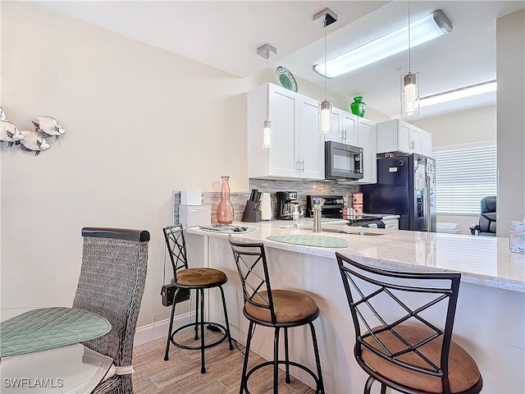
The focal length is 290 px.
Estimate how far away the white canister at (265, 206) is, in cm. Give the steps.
Edges: (266, 192), (266, 220)
Actual size ≈ 31.0 cm
Size in the image = 220 - 192 = 28 px
Distance = focal length · actual size / size in the image = 290 · 31.0 / 28 = 321.1 cm
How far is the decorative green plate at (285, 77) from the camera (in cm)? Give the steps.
Edges: (279, 65), (294, 92)
Actual size ≈ 35.6 cm
Size in the image = √((294 - 279)² + (92 - 65)²) = 31 px
Distance = focal length · actual size / size in the image = 290 · 35.6 / 31 = 333.0 cm
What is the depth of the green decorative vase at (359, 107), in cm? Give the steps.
Edges: (358, 95), (358, 116)
Actual size ≈ 31.0 cm
Size in the image = 116 - 95 = 21 px
Distance = focal length · actual size / size in the image = 290 · 31.0 / 21 = 428.1 cm
